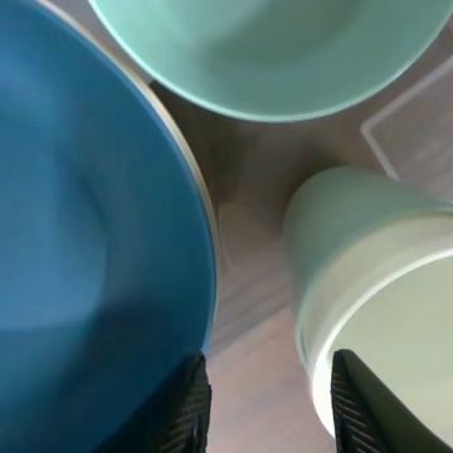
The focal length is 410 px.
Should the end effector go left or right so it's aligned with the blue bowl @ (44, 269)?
Left.
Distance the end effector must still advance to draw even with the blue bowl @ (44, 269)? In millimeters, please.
82mm.
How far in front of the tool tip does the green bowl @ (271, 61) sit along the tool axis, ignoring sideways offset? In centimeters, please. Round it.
11cm.
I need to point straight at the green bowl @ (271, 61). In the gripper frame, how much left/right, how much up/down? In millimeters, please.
1mm left and 60mm up.
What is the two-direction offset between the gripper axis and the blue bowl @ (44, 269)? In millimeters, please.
101mm left and 24mm down.
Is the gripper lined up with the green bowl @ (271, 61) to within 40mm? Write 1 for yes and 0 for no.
0
